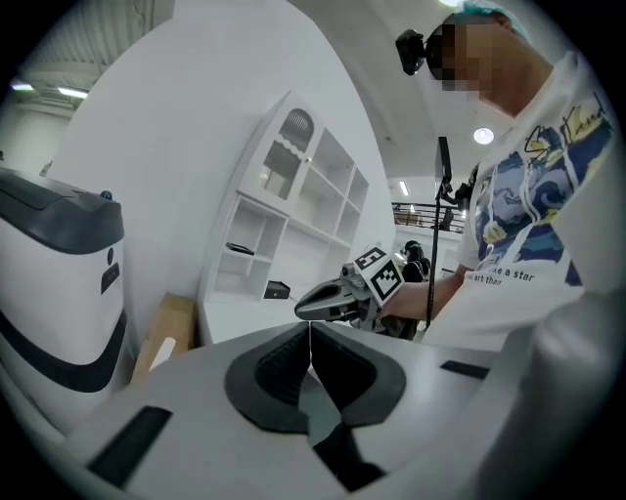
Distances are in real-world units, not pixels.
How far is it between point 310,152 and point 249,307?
2.788ft

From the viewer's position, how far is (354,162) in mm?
1016

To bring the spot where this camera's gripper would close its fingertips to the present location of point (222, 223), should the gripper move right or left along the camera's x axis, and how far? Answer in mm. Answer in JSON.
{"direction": "left", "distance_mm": 386}

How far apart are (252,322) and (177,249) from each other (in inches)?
20.66

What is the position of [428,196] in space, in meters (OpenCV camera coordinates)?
(4.189, -1.938, 4.337)

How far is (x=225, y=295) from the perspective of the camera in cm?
64.8

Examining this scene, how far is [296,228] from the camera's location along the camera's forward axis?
3.419ft

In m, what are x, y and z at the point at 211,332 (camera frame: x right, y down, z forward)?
(-0.326, 0.267, 0.388)

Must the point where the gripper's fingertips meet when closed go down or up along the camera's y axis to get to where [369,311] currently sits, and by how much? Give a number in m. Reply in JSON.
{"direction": "down", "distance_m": 0.046}

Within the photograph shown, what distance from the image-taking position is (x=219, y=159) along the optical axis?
0.62 m

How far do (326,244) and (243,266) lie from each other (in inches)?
29.62

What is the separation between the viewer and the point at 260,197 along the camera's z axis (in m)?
0.60

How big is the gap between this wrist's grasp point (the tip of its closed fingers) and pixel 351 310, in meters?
0.15

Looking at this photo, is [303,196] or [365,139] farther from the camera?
[365,139]

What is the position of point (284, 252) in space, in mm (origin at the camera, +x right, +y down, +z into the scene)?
(-205, 15, 1057)

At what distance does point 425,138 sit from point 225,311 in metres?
6.45

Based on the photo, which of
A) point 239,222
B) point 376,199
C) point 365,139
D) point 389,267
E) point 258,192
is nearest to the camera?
point 389,267

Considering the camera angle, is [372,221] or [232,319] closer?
[232,319]

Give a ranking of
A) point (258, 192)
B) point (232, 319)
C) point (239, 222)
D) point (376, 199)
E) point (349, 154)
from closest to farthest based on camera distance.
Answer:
point (232, 319)
point (258, 192)
point (239, 222)
point (349, 154)
point (376, 199)

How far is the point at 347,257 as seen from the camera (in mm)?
1238

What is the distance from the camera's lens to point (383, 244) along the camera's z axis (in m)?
2.38

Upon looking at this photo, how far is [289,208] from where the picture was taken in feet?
2.33

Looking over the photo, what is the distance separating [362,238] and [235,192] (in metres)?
1.54

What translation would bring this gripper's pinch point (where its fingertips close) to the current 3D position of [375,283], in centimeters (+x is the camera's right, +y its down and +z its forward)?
(8.9, -0.2, 10.5)

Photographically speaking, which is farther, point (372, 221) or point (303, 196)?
point (372, 221)

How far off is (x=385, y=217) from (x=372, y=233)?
58.0 centimetres

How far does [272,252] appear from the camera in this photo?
748 millimetres
